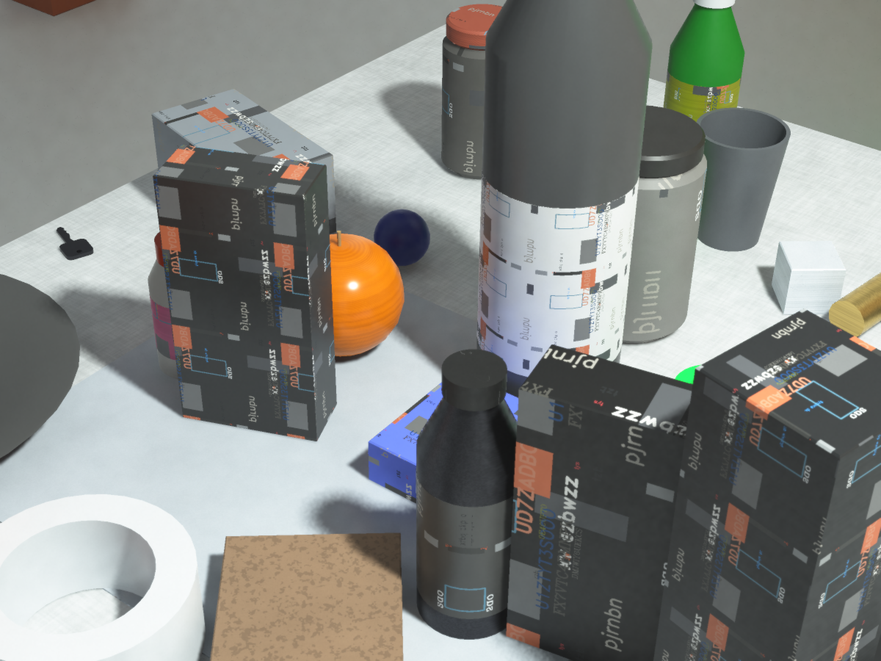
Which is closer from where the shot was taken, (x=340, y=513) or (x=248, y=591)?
(x=248, y=591)

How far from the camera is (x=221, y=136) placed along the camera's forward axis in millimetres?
974

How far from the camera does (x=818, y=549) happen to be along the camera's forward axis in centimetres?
52.2

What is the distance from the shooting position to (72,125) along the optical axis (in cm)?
262.0

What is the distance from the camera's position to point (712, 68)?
3.259 feet

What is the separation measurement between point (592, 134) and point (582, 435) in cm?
18.6

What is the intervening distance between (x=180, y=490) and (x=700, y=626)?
32.5 cm

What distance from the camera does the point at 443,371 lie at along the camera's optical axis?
2.080 ft

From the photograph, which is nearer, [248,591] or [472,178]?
[248,591]

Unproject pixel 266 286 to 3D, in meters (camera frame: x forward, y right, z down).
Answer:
(0.770, -0.096, -0.024)

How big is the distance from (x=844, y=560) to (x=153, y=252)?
60.2 cm

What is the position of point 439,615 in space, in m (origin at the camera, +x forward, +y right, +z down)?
(0.698, -0.001, 0.143)

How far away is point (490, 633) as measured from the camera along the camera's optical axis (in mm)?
702

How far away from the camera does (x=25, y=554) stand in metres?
0.692

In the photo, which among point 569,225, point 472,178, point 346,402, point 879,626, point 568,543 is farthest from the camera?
point 472,178

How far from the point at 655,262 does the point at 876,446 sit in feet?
1.219

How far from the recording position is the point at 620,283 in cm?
79.6

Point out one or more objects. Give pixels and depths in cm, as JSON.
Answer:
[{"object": "cube", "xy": [807, 276], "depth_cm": 92.4}, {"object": "key", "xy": [73, 246], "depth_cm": 100.0}]
